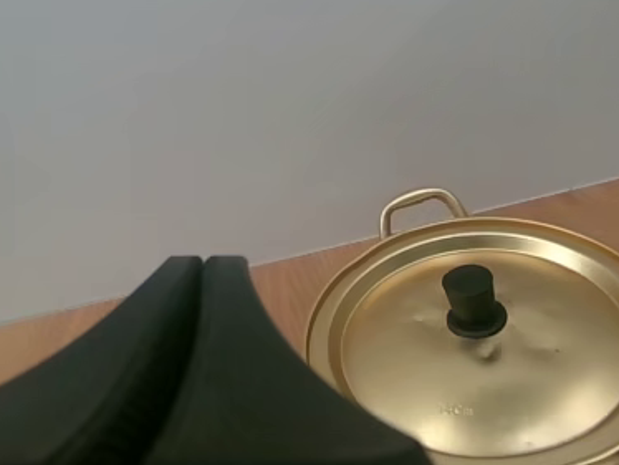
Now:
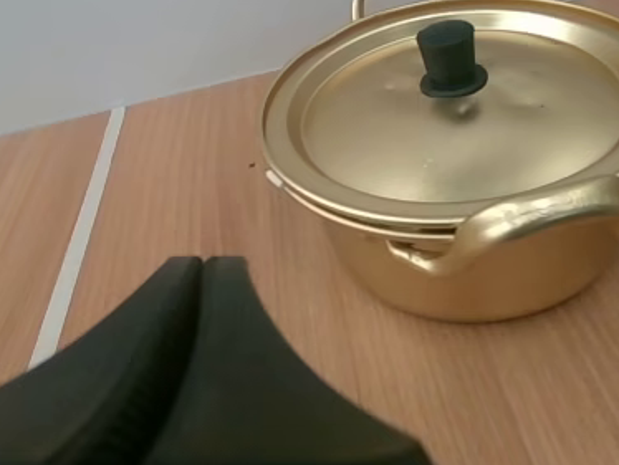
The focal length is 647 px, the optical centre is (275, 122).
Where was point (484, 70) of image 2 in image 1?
[503, 308]
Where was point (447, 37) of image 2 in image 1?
[470, 285]
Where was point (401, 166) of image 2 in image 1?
[434, 409]
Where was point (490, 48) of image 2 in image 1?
[508, 279]
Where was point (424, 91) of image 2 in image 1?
[450, 328]
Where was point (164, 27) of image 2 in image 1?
[204, 216]
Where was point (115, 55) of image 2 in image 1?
[157, 241]
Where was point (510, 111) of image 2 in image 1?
[529, 355]
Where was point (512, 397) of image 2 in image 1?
out of view
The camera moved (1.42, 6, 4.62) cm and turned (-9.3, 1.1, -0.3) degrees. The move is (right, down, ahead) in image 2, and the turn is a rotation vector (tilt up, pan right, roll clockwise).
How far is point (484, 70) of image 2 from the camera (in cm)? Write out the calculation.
Match in image 1: (503, 308)
Lens distortion: small
Without the rotation = (503, 308) rotated by (9.3, -1.1, 0.3) degrees = (481, 199)
Parallax in y = 199 - 70 = 129 px
Pixels from centre = 199 - 122 = 77 px
Depth = (focal length × move down - pixels from centre × move ahead) / parallax = (647 × 6 - 77 × 4.62) / 129 = (3882 - 355.74) / 129 = 3526.26 / 129 = 27.3 cm
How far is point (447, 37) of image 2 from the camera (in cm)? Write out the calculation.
Match in image 1: (470, 285)
Lens distortion: small
Without the rotation = (470, 285) rotated by (9.3, -1.1, 0.3) degrees = (451, 177)
Parallax in y = 177 - 37 = 140 px
Pixels from centre = 177 - 122 = 55 px
Depth = (focal length × move down - pixels from centre × move ahead) / parallax = (647 × 6 - 55 × 4.62) / 140 = (3882 - 254.1) / 140 = 3627.9 / 140 = 25.9 cm
